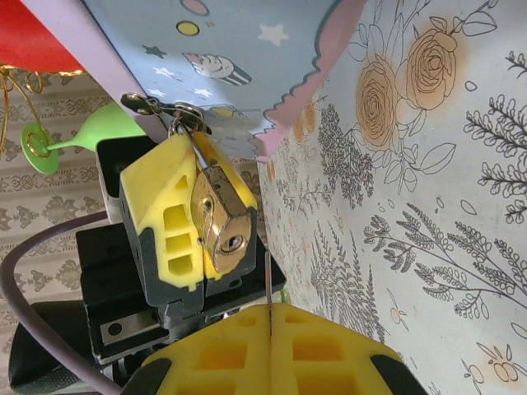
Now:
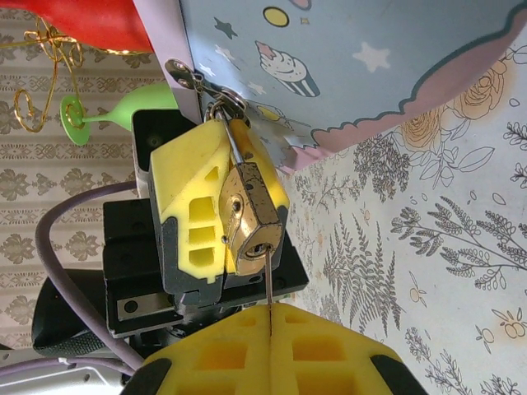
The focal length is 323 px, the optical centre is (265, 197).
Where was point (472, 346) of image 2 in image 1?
[460, 383]
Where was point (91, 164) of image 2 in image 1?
[72, 189]
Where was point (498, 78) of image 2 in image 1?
[449, 57]
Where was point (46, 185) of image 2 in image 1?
[28, 217]
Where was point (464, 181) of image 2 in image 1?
[429, 185]
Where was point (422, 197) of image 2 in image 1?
[388, 203]
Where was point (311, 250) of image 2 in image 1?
[298, 258]
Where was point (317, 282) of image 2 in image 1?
[307, 292]
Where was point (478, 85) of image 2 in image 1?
[429, 67]
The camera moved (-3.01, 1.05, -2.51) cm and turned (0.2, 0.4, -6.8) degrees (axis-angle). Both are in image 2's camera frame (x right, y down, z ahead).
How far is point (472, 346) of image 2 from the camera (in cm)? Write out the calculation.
Match in image 1: (460, 383)
Lens distortion: small
Corrected for the turn = (460, 383) rotated by (-0.2, -0.4, 6.8) degrees = (434, 405)
Shift in y = 405 − 346 = 59 px
Pixels from centre = 405 − 197 = 208 px
Depth = (focal length × move down − pixels from centre × move ahead) / shift = (323 × 1.05 − 208 × (-2.51)) / 59 = (339.15 − (-522.08)) / 59 = 861.23 / 59 = 14.6 cm
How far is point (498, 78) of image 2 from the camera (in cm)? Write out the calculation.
Match in image 1: (449, 57)
Lens distortion: small
Corrected for the turn = (449, 57) rotated by (-0.2, -0.4, 6.8) degrees = (461, 81)
Shift in x = 461 − 498 = -37 px
Pixels from centre = 461 − 265 = 196 px
Depth = (focal length × move right − pixels from centre × move ahead) / shift = (323 × (-3.01) − 196 × (-2.51)) / (-37) = (-972.23 − (-491.96)) / (-37) = -480.27 / (-37) = 13.0 cm
